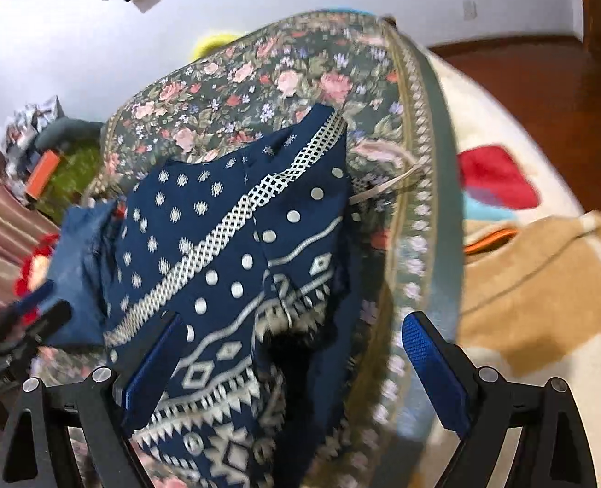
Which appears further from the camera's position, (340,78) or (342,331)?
(340,78)

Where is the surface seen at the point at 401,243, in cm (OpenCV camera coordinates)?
(8.0, 0.0, 21.6)

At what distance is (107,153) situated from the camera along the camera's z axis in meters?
0.528

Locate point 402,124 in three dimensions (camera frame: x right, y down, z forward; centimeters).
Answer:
(12.8, -14.7, 31.5)

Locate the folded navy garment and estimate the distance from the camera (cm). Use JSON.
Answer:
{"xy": [232, 267], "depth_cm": 17.3}

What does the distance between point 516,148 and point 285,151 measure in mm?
280

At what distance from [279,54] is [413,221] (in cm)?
36.3

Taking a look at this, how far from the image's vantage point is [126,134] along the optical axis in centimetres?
51.8

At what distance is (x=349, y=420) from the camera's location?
168 millimetres

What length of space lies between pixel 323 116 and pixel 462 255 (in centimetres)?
14.6

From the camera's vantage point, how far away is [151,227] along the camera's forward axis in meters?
0.197

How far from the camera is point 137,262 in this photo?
0.192 metres

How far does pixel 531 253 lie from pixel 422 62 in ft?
1.126

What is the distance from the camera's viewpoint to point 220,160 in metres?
0.204

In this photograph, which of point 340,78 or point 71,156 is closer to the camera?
point 340,78

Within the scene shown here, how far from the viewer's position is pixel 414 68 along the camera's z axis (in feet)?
1.113

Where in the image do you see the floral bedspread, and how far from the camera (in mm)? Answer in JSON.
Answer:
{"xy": [264, 73], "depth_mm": 392}

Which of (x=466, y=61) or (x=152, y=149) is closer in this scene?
(x=152, y=149)

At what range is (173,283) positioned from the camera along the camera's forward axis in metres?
0.178
